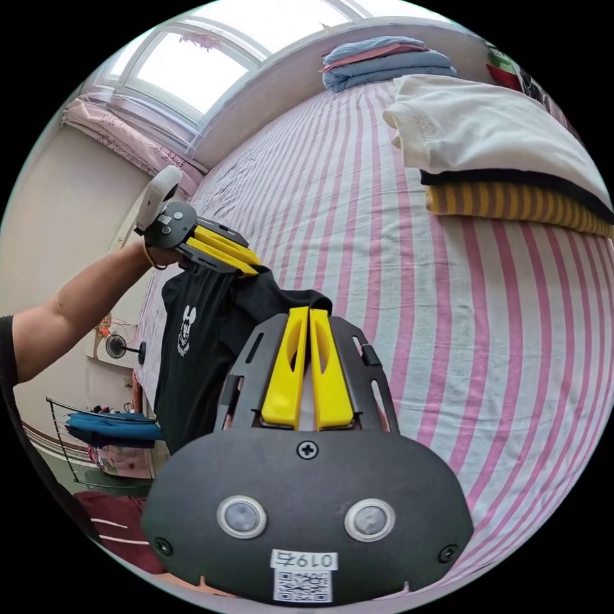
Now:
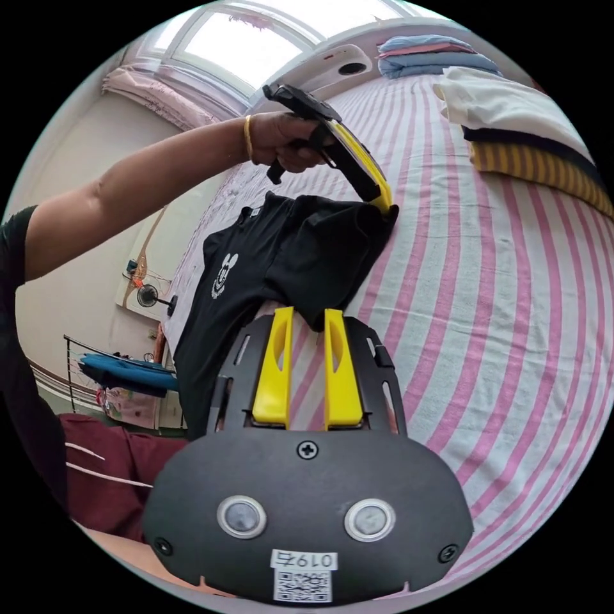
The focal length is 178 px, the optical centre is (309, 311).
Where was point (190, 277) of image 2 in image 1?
[155, 323]
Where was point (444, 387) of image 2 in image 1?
hidden
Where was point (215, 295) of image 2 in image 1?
[181, 351]
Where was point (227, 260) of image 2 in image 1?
[187, 313]
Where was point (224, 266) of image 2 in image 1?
[185, 320]
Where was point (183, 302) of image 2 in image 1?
[152, 351]
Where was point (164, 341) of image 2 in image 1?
[140, 390]
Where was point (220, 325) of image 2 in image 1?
[194, 387]
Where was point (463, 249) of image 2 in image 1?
[416, 322]
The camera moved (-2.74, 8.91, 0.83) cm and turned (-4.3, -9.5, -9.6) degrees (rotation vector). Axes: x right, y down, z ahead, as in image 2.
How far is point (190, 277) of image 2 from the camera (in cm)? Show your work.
Match in image 1: (155, 323)
Lens distortion: too large to triangulate
Estimated depth ≈ 114.0 cm
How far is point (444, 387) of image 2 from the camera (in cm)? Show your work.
Match in image 1: hidden, so can't triangulate
Estimated depth ≈ 12.3 cm
